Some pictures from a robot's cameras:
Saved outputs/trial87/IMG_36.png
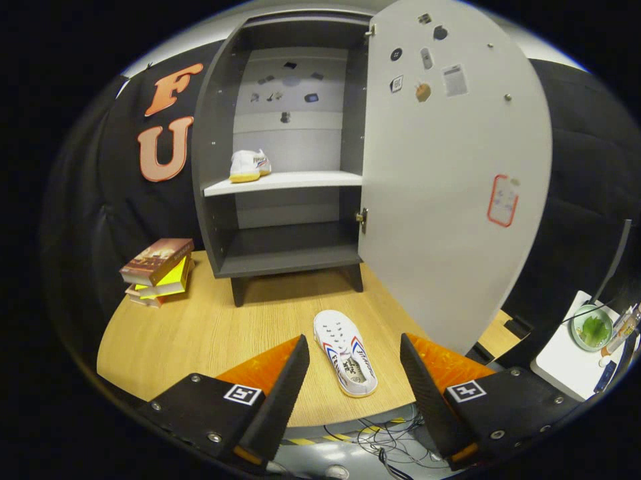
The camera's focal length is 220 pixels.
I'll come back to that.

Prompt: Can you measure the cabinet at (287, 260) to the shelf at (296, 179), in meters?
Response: 0.212 m.

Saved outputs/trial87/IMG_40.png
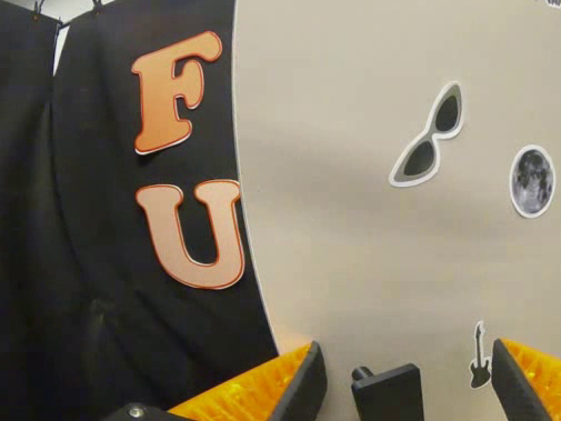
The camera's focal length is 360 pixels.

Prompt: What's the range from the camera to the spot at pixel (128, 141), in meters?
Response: 0.982 m.

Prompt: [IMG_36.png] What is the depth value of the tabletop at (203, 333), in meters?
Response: 0.402 m.

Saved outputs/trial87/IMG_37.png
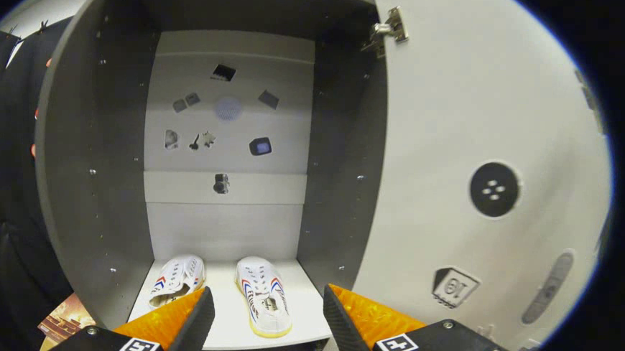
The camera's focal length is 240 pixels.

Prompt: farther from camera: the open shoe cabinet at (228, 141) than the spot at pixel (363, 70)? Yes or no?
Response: Yes.

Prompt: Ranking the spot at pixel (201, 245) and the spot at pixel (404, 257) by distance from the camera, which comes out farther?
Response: The spot at pixel (201, 245).

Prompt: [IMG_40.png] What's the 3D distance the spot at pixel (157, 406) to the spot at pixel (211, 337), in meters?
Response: 0.524 m.

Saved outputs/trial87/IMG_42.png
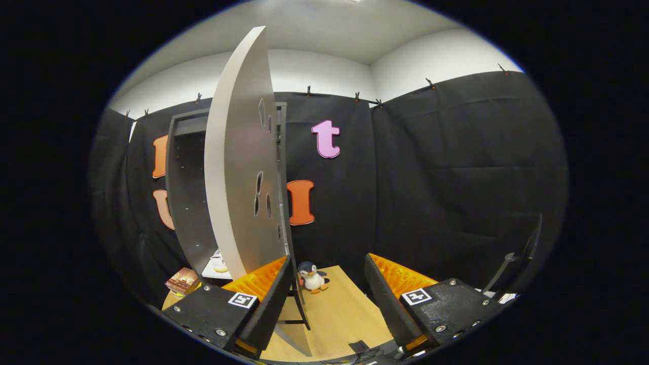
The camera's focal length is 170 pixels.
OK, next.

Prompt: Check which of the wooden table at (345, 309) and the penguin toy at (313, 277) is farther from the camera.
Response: The penguin toy.

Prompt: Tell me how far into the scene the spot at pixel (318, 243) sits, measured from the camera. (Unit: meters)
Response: 1.157 m.

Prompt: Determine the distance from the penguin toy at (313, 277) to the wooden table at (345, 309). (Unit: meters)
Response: 0.279 m.

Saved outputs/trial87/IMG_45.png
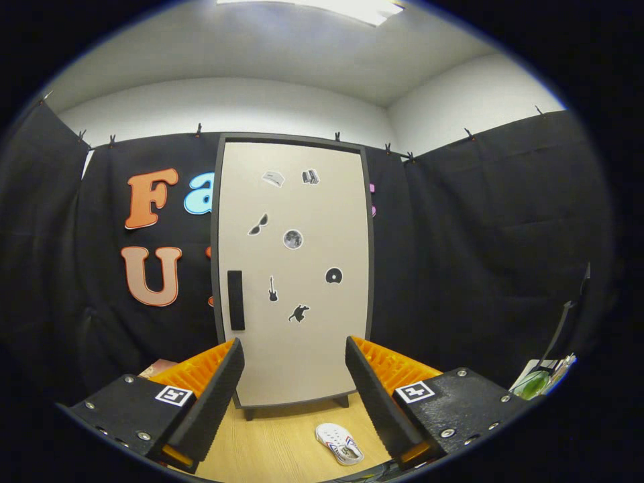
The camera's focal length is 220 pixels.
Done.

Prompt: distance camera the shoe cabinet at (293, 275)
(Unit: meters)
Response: 0.467 m.

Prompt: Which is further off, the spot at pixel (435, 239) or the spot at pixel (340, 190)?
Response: The spot at pixel (435, 239).

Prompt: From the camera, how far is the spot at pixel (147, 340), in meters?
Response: 0.740 m.

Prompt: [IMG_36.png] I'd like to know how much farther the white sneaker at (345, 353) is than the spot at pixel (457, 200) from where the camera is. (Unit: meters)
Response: 0.111 m.

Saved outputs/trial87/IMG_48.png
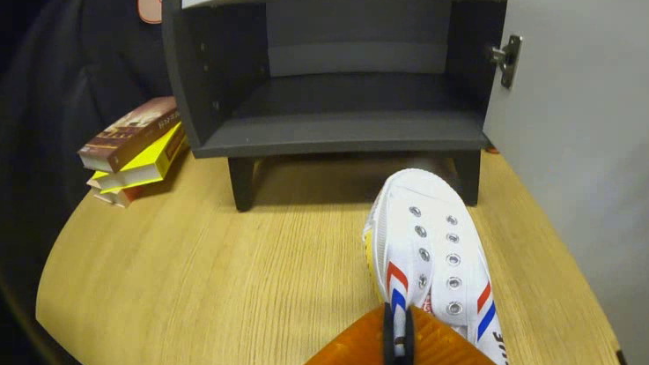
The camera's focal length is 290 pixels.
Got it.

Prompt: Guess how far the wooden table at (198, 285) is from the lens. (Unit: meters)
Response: 0.298 m.

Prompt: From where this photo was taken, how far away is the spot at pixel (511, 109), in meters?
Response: 0.238 m.

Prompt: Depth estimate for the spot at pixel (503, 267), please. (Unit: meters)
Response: 0.264 m.

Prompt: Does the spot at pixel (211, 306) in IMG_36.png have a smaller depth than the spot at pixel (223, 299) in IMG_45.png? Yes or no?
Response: No.

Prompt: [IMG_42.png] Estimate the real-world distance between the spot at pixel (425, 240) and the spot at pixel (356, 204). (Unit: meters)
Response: 0.599 m.

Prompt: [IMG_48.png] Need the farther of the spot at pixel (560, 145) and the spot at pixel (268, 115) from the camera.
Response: The spot at pixel (268, 115).

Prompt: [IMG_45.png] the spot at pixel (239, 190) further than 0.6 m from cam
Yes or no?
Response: No.

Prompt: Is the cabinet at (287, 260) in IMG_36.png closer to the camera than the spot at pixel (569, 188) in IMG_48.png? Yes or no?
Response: No.

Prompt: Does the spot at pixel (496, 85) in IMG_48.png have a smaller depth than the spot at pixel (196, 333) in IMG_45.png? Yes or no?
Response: Yes.

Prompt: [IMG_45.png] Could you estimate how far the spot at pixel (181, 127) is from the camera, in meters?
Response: 1.302 m.

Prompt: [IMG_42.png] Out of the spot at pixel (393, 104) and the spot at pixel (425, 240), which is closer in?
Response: The spot at pixel (425, 240).

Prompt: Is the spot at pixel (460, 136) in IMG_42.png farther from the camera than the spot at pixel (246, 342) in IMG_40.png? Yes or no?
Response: No.

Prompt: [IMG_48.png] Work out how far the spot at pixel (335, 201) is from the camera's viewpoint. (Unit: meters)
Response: 0.389 m.

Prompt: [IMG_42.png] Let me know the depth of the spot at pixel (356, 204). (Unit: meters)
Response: 1.249 m.

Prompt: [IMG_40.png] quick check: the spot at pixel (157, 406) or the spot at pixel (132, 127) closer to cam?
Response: The spot at pixel (132, 127).

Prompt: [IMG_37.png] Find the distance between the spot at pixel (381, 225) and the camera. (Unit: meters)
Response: 0.271 m.

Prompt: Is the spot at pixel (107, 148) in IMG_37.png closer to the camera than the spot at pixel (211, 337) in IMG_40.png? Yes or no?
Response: Yes.

